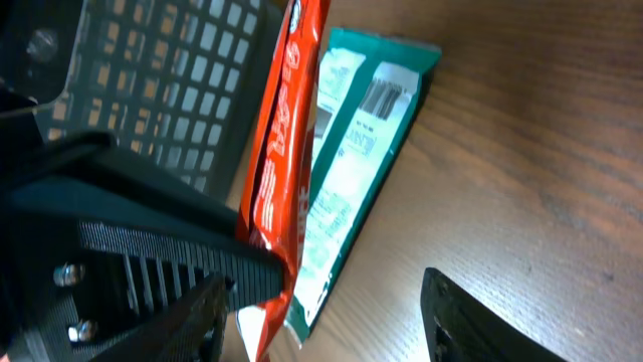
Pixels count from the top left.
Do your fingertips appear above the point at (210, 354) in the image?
Yes.
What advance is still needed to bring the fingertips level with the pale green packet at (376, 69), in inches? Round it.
9 inches.
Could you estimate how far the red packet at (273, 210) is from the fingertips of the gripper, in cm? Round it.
3 centimetres.
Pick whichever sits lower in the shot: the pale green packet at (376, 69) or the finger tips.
The finger tips.
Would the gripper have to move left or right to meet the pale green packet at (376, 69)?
Right.
